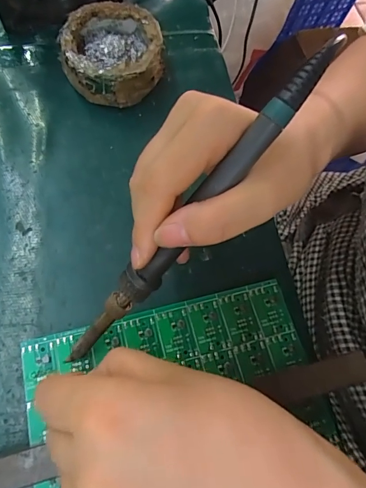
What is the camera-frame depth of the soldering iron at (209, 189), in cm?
17.8
